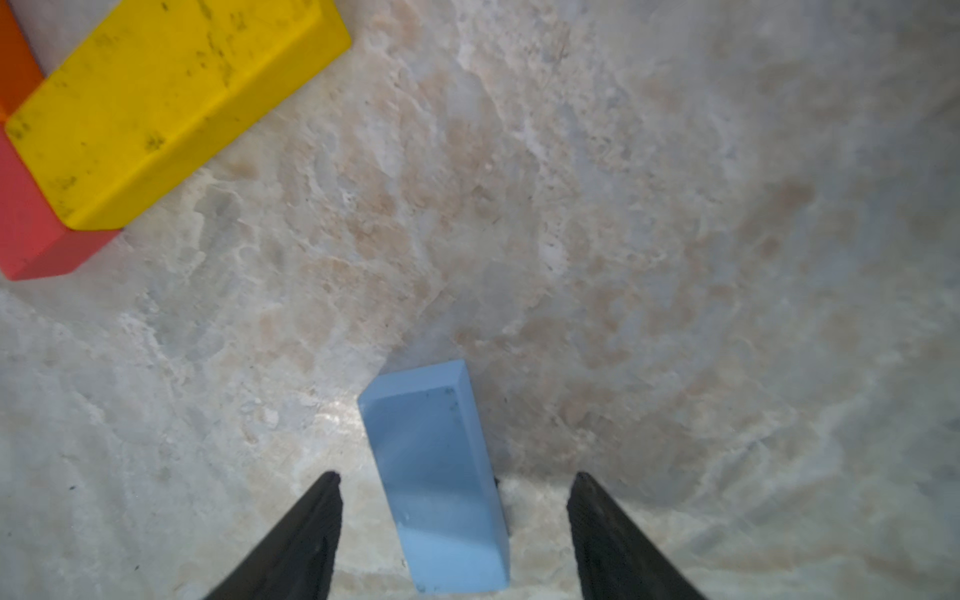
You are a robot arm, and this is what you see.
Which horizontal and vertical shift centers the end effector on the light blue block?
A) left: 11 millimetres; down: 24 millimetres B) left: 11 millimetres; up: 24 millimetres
B
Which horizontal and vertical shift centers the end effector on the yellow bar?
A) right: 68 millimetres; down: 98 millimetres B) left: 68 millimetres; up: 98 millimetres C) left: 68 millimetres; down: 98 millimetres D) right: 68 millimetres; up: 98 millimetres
B
